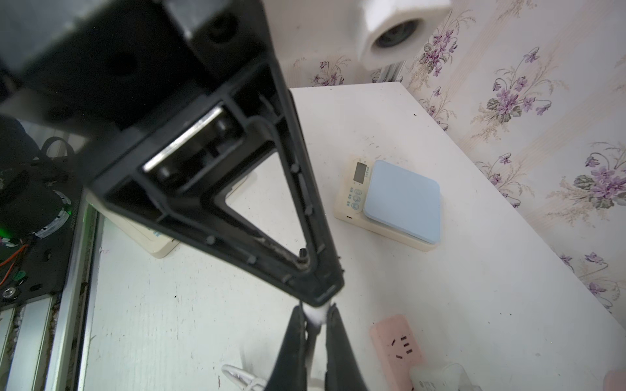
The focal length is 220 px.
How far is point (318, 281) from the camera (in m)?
0.08
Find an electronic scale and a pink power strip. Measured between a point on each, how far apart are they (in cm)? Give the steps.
Electronic scale: pixel (388, 200), depth ≈ 36.2 cm
Pink power strip: pixel (394, 341), depth ≈ 25.5 cm
Difference across the image ≈ 15.3 cm
Depth difference = 36.2 − 25.5 = 10.7 cm
Straight-line distance = √(difference across the image² + depth difference²) = √(15.3² + 10.7²) = 18.7 cm
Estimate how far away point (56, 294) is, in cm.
24.6
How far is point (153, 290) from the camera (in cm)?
26.3
